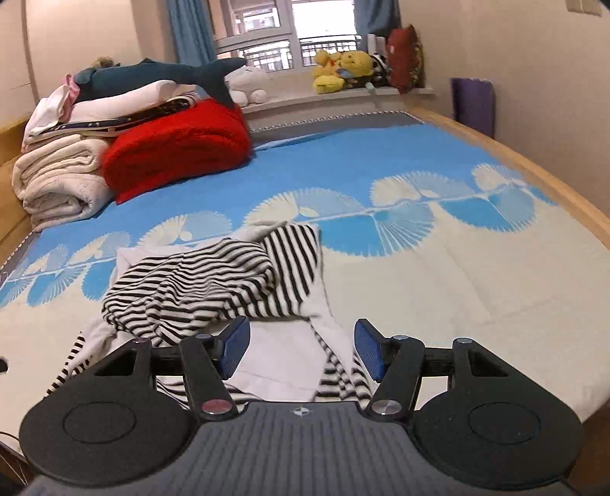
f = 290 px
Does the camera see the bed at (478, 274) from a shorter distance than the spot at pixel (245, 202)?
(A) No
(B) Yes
B
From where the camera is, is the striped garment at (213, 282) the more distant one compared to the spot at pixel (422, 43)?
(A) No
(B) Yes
A
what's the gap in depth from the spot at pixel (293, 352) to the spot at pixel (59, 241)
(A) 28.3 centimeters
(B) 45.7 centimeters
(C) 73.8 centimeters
B
